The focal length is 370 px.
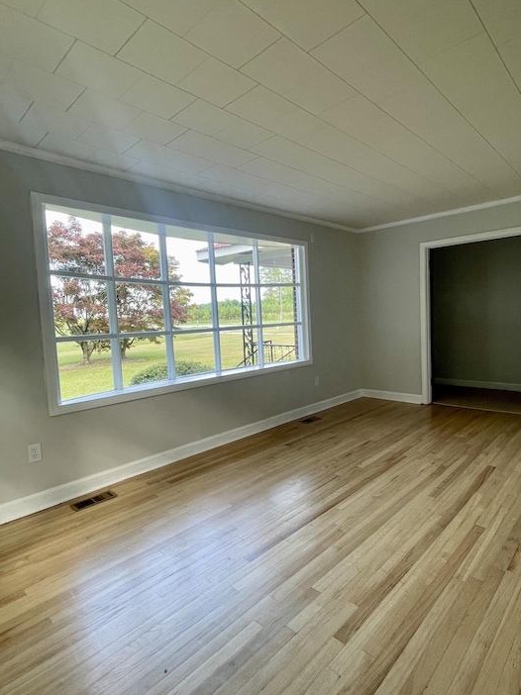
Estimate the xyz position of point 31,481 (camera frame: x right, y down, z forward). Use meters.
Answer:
(-1.66, 0.98, 2.78)

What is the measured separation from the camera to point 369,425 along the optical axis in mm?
4371

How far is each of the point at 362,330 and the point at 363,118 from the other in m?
3.81

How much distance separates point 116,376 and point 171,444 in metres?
0.82

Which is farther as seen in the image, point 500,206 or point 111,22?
point 500,206

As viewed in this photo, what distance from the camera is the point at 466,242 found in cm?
474

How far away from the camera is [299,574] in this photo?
1.89 meters

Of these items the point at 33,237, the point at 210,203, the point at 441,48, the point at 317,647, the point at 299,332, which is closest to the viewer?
the point at 317,647

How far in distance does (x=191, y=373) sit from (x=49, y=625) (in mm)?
2429

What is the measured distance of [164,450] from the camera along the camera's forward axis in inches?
139

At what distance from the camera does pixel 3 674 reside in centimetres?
148

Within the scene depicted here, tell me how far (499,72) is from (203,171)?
85.2 inches

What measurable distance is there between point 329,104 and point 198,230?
1.88 m

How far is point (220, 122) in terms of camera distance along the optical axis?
238cm

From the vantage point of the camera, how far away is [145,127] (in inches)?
95.7

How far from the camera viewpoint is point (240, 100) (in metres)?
2.15

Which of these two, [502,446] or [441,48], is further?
[502,446]

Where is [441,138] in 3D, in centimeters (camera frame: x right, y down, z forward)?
(132, -153, 268)

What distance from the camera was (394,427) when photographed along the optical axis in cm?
425

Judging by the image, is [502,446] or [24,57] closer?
[24,57]

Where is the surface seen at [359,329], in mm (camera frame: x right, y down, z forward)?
(1574, -289, 5862)

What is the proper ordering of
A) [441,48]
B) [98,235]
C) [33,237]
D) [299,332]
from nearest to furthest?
[441,48] < [33,237] < [98,235] < [299,332]

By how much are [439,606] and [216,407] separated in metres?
2.67
